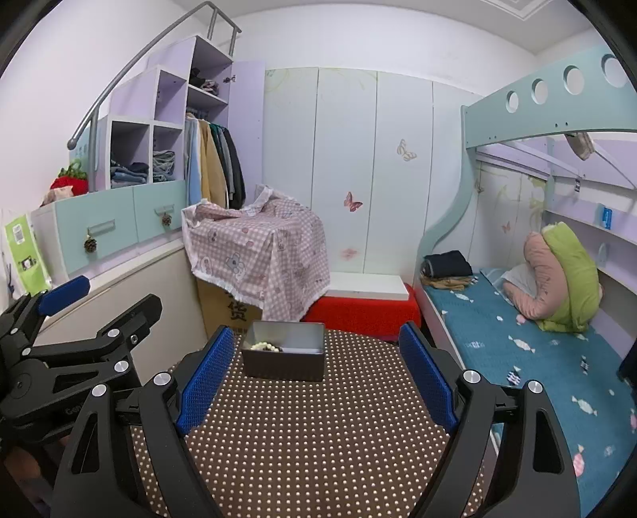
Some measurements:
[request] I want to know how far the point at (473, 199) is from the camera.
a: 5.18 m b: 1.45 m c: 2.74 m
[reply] b
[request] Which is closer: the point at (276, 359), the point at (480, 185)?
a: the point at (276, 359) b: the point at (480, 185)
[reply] a
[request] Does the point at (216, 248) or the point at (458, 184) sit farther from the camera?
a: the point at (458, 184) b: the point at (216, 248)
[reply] a
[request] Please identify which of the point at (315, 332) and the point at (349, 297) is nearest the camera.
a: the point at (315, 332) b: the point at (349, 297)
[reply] a
